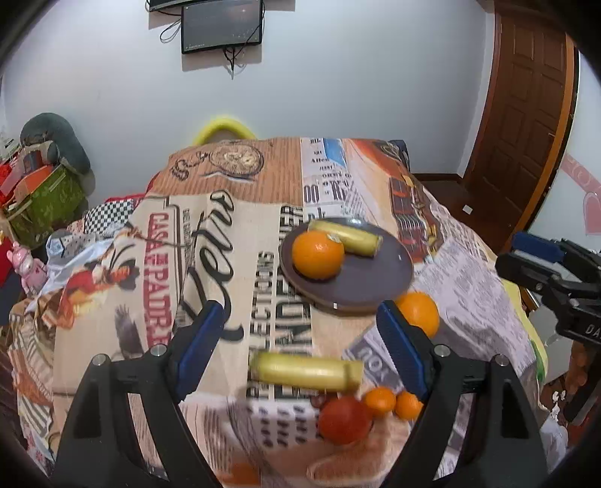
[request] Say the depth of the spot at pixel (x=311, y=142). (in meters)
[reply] 0.590m
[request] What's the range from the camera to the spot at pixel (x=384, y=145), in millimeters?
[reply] 606mm
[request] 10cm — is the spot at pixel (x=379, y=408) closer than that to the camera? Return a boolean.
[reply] False
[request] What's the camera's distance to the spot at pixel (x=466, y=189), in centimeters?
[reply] 179.3cm
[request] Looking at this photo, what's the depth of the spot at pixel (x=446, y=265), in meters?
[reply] 0.327m
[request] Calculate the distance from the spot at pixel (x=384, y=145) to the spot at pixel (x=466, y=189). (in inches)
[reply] 71.9in
